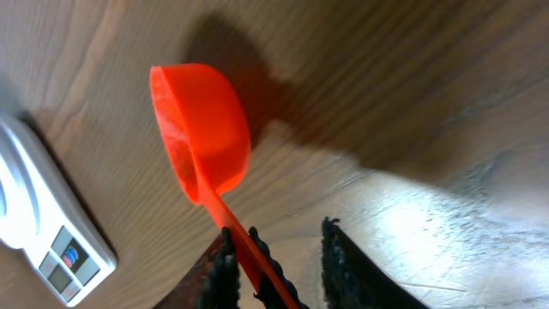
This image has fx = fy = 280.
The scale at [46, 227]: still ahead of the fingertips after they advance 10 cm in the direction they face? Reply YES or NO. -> YES
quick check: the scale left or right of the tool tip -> left
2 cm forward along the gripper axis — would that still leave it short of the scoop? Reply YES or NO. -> YES
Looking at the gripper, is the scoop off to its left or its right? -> left
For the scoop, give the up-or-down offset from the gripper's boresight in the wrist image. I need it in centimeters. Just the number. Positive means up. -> 3.5
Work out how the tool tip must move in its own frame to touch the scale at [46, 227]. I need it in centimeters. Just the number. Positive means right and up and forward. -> -23.2, -11.5, 15.2
